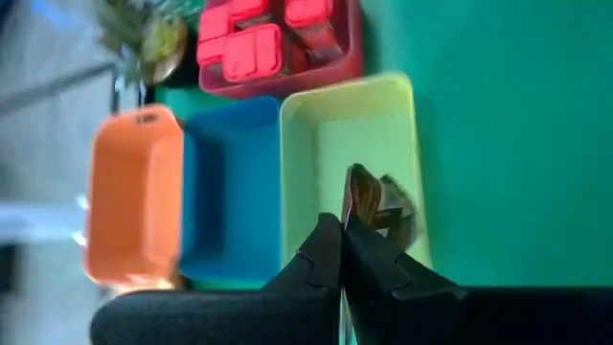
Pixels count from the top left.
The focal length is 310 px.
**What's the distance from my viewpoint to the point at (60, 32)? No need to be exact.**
2.51m, roughly.

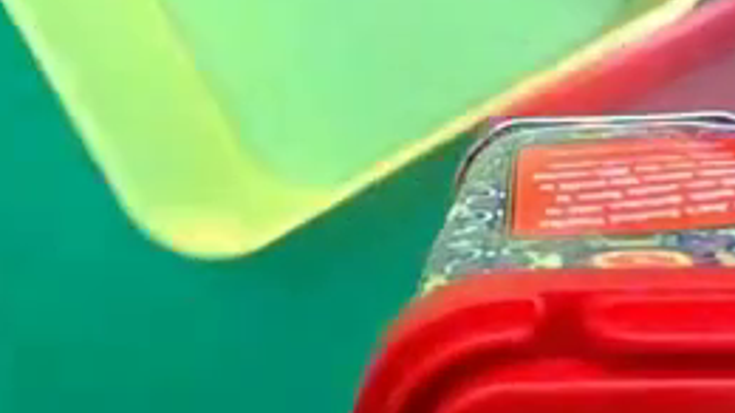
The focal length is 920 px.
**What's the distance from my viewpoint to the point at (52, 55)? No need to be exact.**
0.20m, roughly.

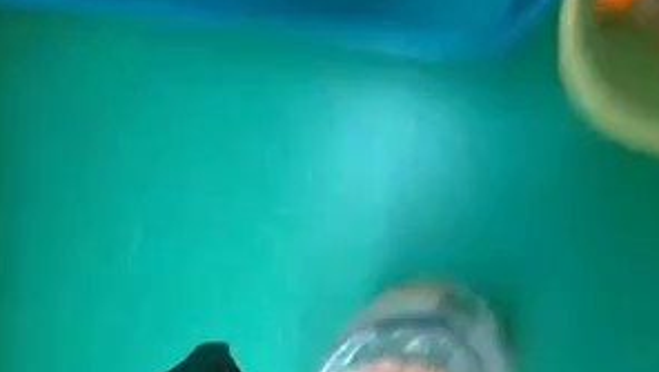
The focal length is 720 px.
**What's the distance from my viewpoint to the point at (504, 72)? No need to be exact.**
0.18m, roughly.

